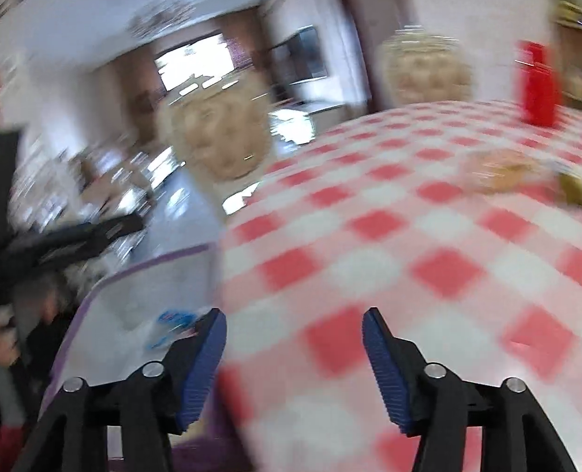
> As seen in the photo, which lies farther from the camera: the spot at [479, 290] or the blue packet located at [174, 323]?
blue packet located at [174, 323]
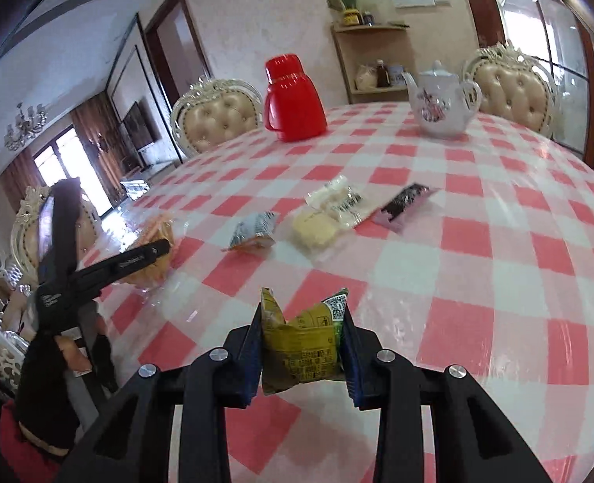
> As seen in the photo, which lies farther from the camera: the pale yellow cake located at [314, 229] or the crumpled yellow-green snack packet located at [301, 351]?
pale yellow cake
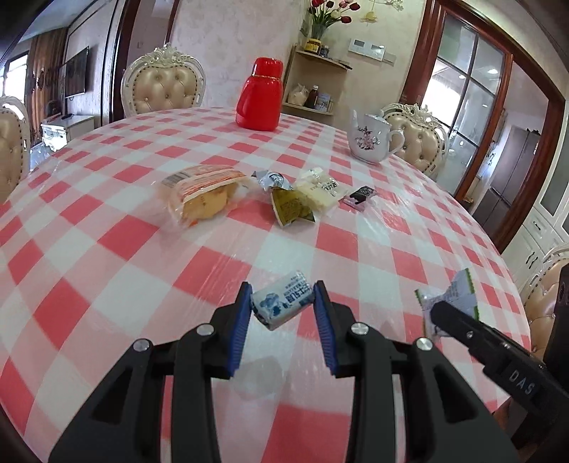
> As seen in the photo, which lies farther from the camera: the spot at [308, 238] or the pale wafer pack located at [320, 191]?
pale wafer pack located at [320, 191]
